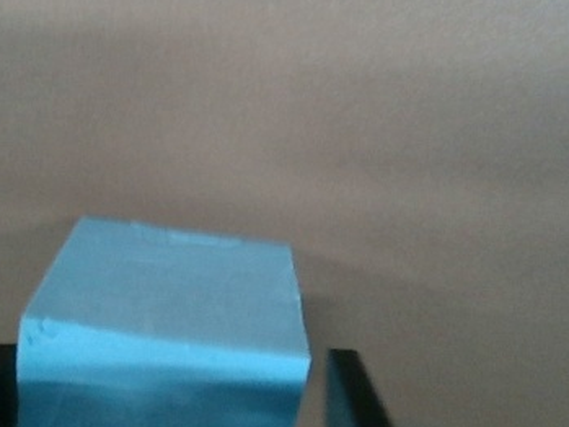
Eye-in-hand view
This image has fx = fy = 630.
Operator: What's the camera's distance to the spot at (268, 421) (cm)? A rough figure will do.
Robot: approx. 13 cm
Operator: At which pixel can you see the light sky-blue matte cube, and how far away, in cm?
Robot: (160, 403), 13 cm
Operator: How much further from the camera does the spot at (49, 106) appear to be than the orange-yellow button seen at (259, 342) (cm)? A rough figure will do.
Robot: not in this picture
